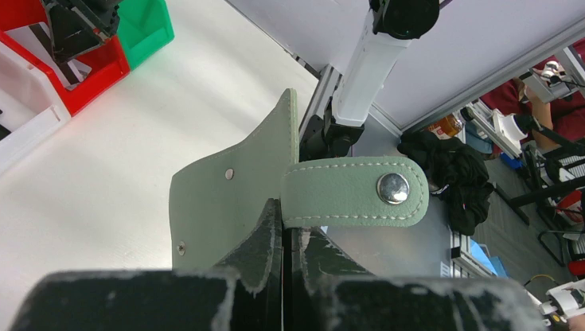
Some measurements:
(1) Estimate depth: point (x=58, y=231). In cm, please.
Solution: 41.2cm
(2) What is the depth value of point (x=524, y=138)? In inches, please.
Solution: 55.5in
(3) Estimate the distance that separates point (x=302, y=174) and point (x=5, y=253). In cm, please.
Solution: 42.5cm
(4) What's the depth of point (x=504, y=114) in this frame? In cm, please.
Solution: 145.6cm
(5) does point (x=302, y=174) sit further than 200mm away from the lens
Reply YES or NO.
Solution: NO
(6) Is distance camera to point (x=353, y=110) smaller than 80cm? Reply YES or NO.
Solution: YES
